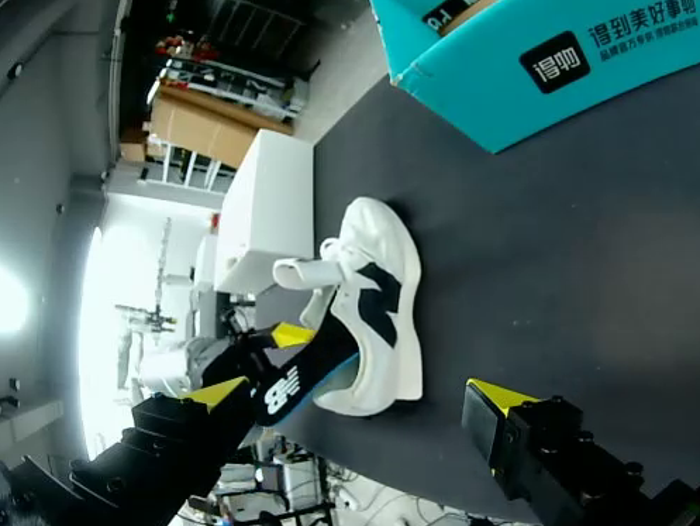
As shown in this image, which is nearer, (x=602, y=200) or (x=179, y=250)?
(x=602, y=200)

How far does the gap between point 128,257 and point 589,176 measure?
5227mm

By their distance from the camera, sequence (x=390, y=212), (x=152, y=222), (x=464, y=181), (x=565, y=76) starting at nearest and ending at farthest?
(x=565, y=76) < (x=464, y=181) < (x=390, y=212) < (x=152, y=222)

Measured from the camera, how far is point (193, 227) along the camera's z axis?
4617 millimetres

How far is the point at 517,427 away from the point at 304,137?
3229 mm

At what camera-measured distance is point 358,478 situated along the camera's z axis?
1467 millimetres

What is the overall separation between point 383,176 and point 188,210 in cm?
512.0

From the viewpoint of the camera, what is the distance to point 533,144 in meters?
0.255

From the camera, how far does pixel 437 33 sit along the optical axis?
1.220 ft

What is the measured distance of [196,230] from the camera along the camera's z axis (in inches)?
182.28

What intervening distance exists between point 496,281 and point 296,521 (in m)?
2.547

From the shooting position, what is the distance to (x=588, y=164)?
0.668ft

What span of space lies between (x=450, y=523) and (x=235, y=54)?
4500 mm

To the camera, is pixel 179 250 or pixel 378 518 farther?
pixel 179 250

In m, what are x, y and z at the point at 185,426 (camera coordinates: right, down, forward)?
(-0.046, 0.044, 0.065)

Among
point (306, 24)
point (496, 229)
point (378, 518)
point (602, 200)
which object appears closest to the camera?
point (602, 200)

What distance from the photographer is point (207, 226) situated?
4772 mm

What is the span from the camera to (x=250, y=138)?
127.09 inches

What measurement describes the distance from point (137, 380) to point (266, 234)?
2255 mm

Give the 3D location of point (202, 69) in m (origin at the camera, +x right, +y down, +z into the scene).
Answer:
(-1.659, -2.174, 2.520)

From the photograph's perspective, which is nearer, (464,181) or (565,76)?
(565,76)

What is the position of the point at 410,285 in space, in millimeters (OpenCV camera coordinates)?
(73, 27, 357)

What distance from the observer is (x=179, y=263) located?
431.6 cm
